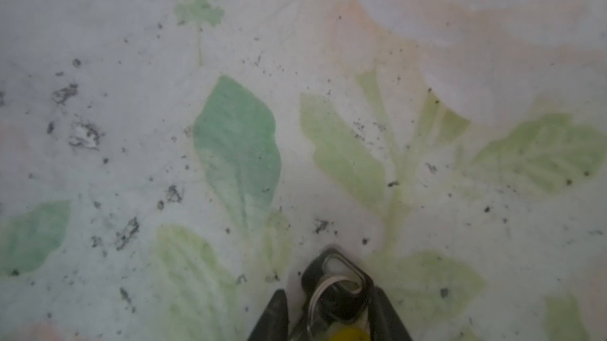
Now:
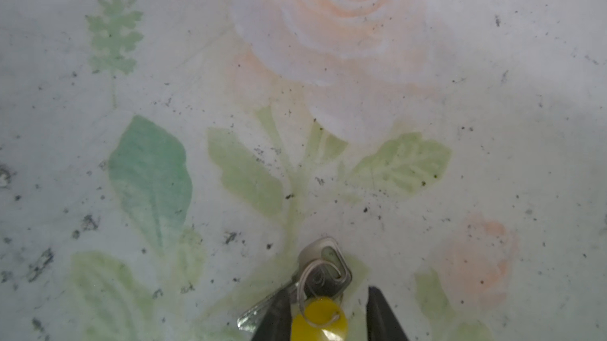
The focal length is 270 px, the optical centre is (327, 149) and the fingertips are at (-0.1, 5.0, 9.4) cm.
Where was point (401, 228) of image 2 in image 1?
[533, 237]
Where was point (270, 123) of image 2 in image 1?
[374, 92]
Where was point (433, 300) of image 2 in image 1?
[567, 332]
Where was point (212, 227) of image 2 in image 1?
[302, 212]
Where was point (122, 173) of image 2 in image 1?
[207, 141]
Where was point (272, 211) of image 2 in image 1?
[370, 200]
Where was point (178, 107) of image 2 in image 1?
[269, 67]
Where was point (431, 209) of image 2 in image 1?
[576, 216]
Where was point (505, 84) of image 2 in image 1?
out of view
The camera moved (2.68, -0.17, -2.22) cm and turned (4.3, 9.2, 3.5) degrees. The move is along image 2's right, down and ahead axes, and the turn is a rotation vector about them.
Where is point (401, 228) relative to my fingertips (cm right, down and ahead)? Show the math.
In image 1: (533, 237)
Lens distortion: small
Corrected for the turn = (533, 237) rotated by (-4.3, -9.2, -3.5) degrees = (480, 239)
Shift in x = 480 − 401 = 79 px
Pixels from centre = 480 − 327 = 153 px
Depth = (focal length × move right − pixels from centre × move ahead) / shift = (270 × 2.68 − 153 × (-2.22)) / 79 = (723.6 − (-339.66)) / 79 = 1063.26 / 79 = 13.5 cm
Right of the camera ≈ 3.7 cm
Down from the camera ≈ 3.7 cm
From the fingertips = (right, down, depth) − fingertips = (3.7, 3.7, 13.5) − (-0.1, 5.0, 9.4) = (3.8, -1.3, 4.1) cm
Is that point where the fingertips would close? no
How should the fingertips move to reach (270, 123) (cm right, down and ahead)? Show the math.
In image 1: (374, 92)
Lens distortion: small
Corrected for the turn = (374, 92) rotated by (-4.3, -9.2, -3.5) degrees = (327, 112)
Shift in x = 327 − 270 = 57 px
Pixels from centre = 327 − 327 = 0 px
Depth = (focal length × move right − pixels from centre × move ahead) / shift = (270 × 2.68 − 0 × (-2.22)) / 57 = (723.6 − 0) / 57 = 723.6 / 57 = 12.7 cm
Right of the camera = (x − centre x) × depth / focal length = (270 − 327) × 12.7 / 270 = -2.7 cm
Down from the camera = (y − centre y) × depth / focal length = (123 − 149) × 12.7 / 270 = -1.2 cm
From the fingertips = (right, down, depth) − fingertips = (-2.7, -1.2, 12.7) − (-0.1, 5.0, 9.4) = (-2.6, -6.2, 3.3) cm
Is that point where the fingertips would close? no
